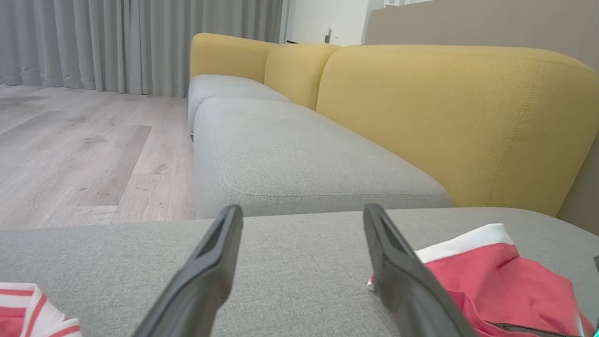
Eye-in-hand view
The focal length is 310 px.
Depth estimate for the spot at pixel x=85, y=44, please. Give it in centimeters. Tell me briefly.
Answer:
Approximately 300 cm.
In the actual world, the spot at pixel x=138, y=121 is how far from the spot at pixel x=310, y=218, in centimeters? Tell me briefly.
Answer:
About 219 cm.
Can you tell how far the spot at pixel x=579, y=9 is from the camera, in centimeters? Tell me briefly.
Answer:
I'd say 82 cm.
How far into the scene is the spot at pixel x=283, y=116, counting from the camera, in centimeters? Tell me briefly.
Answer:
114 cm from the camera.
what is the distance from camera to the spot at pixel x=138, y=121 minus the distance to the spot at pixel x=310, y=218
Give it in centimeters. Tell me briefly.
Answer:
181 cm, approximately.
